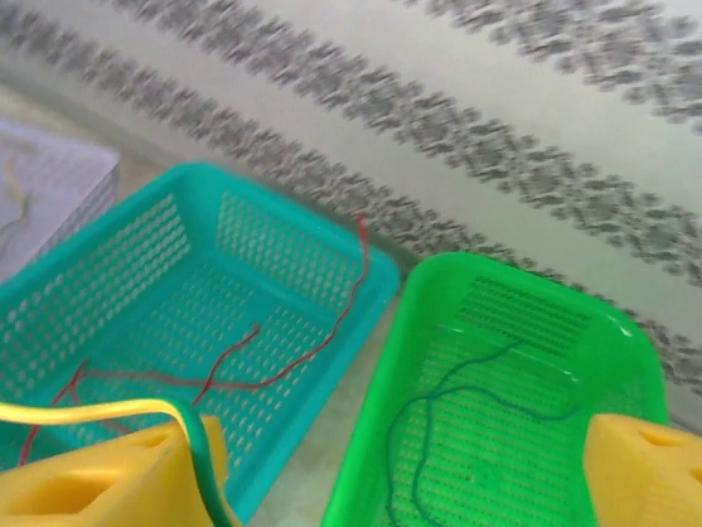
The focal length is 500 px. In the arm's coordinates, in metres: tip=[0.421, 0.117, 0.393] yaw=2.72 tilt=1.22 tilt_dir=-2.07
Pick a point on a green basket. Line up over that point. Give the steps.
Green basket: pixel (429, 299)
Going straight down, the gripper lands: below the picture
Offset right in the picture ≈ 0.098 m
Offset up in the picture ≈ 0.287 m
Picture right, in the arm's axes = (cos(yaw), sin(yaw)) = (cos(2.72), sin(2.72)) = (-0.912, 0.409)
Picture up, in the arm's axes = (-sin(yaw), cos(yaw)) = (-0.409, -0.912)
Move = offset right · picture right + offset up · picture up = 0.098 · (-0.912, 0.409) + 0.287 · (-0.409, -0.912) = (-0.207, -0.222) m
Goal = tip + move = (0.421, 0.117) + (-0.207, -0.222) = (0.214, -0.105) m
Length of the move = √((-0.207)² + (-0.222)²) = 0.304 m
Already lined up (within 0.02 m)? 0.304 ≥ 0.02, so no
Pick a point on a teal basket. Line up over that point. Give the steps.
Teal basket: pixel (76, 286)
Going straight down, the gripper lands: below the picture
Offset right in the picture ≈ -0.225 m
Offset up in the picture ≈ 0.236 m
Picture right, in the arm's axes = (cos(yaw), sin(yaw)) = (cos(2.72), sin(2.72)) = (-0.912, 0.409)
Picture up, in the arm's axes = (-sin(yaw), cos(yaw)) = (-0.409, -0.912)
Move = offset right · picture right + offset up · picture up = -0.225 · (-0.912, 0.409) + 0.236 · (-0.409, -0.912) = (0.109, -0.307) m
Goal = tip + move = (0.421, 0.117) + (0.109, -0.307) = (0.530, -0.190) m
Length of the move = √(0.109² + (-0.307)²) = 0.326 m
Already lined up (within 0.02 m)? 0.326 ≥ 0.02, so no
